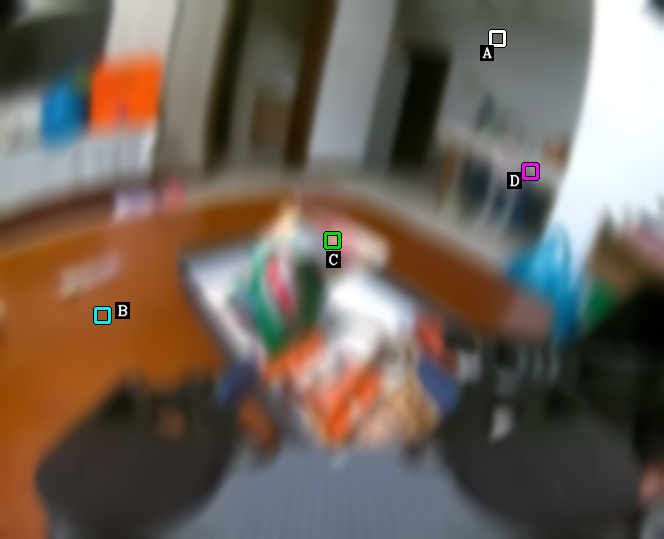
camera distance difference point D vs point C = 73 inches.
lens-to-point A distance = 116 inches.
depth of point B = 9 inches.
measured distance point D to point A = 110 inches.
